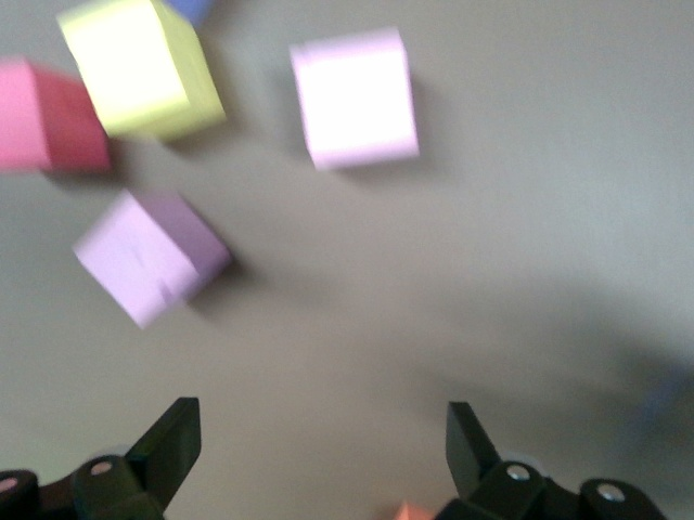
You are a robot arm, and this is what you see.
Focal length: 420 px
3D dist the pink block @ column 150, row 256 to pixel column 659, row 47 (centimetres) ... 35.8
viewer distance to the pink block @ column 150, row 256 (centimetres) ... 27.1
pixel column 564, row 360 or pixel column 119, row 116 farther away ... pixel column 564, row 360
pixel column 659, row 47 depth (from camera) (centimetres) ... 27.1
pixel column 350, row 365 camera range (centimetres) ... 33.8
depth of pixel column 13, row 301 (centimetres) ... 35.3
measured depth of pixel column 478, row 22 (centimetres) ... 27.8
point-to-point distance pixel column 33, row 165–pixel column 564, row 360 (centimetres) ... 39.5
